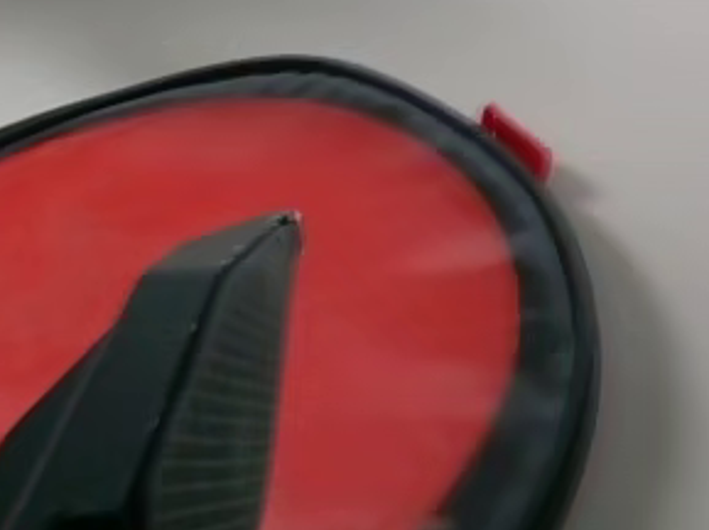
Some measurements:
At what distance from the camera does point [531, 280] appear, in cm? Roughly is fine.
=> 20 cm.
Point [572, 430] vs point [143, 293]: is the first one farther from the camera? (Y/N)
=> Y.
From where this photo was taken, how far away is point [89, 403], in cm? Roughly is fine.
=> 7 cm.
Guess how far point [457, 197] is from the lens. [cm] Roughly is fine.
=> 22 cm.
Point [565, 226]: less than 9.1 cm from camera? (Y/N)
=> N.
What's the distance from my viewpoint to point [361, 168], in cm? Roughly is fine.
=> 24 cm.
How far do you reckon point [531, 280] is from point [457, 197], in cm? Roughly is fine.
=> 3 cm.
